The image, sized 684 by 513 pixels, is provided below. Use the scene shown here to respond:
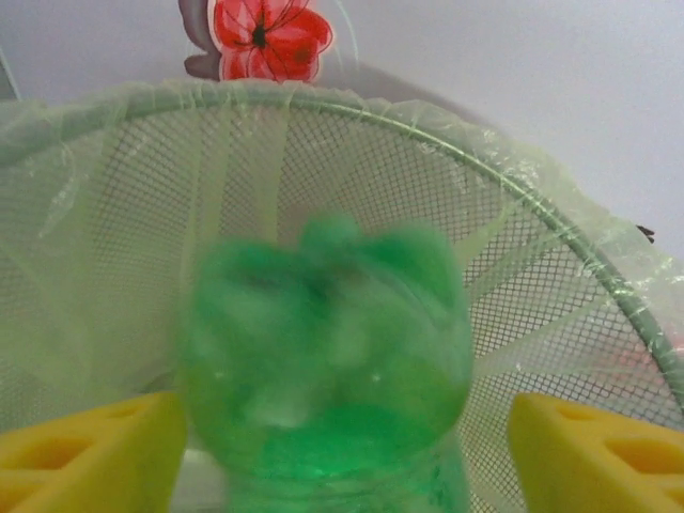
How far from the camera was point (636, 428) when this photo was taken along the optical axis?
0.228ft

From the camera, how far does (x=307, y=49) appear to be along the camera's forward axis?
235 mm

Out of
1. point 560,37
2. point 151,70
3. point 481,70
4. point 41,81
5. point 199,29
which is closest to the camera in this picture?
point 560,37

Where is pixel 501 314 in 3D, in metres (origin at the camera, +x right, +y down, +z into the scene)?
(0.079, 0.029, 0.206)

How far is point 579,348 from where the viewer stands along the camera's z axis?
0.180m

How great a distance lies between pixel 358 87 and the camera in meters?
0.244

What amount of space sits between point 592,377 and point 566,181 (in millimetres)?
128

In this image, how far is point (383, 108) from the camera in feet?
0.561

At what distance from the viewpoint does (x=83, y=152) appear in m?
0.127

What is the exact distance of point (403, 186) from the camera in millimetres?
190

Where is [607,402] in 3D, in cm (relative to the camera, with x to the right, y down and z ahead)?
(10.9, 6.0, 17.1)

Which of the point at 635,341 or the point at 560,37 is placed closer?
the point at 635,341

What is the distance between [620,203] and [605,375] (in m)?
0.131

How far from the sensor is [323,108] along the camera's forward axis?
0.163 m

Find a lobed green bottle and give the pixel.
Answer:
(326,363)

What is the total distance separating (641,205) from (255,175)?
23.1cm

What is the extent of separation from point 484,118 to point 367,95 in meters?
0.069

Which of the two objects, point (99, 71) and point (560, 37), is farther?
point (99, 71)
